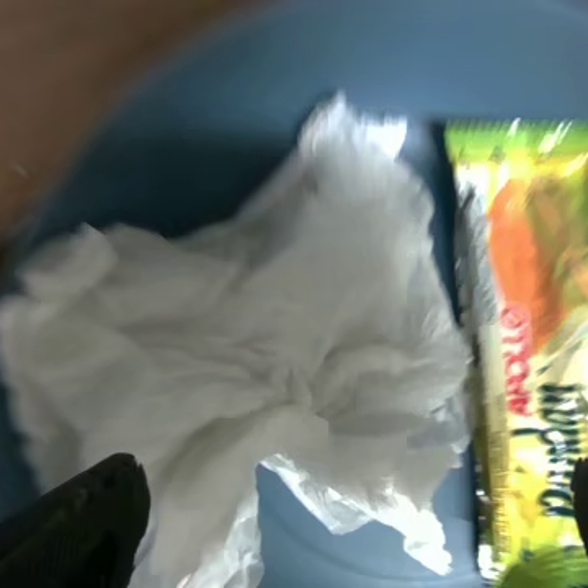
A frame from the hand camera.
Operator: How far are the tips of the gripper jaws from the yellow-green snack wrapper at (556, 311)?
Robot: 86 mm
